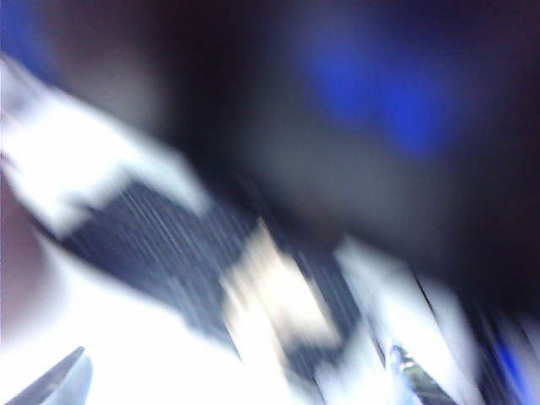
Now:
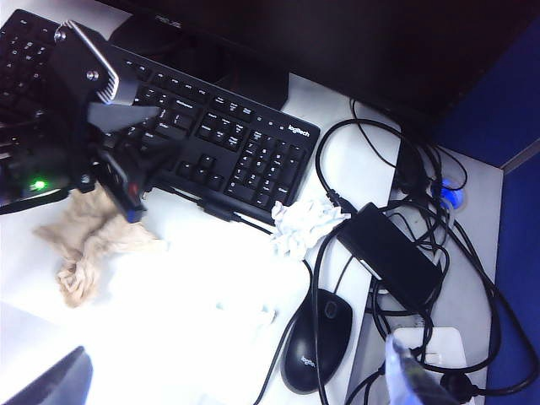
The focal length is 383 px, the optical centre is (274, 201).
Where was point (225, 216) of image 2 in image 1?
out of view
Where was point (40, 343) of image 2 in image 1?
out of view
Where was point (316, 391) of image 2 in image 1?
out of view
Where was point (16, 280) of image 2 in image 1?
out of view
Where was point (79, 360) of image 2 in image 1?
on the gripper
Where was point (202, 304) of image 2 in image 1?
out of view
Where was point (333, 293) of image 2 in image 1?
out of view
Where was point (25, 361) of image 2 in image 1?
out of view
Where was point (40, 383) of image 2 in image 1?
on the gripper
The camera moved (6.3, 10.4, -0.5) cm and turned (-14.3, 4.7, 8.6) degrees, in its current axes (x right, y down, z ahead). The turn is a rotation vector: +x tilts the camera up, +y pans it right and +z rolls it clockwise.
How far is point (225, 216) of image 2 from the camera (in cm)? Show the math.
Same point in image 1: out of view, so can't triangulate
Estimated depth ≈ 47.0 cm
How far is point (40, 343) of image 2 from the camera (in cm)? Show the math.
Same point in image 1: out of view, so can't triangulate
Estimated depth ≈ 39.9 cm
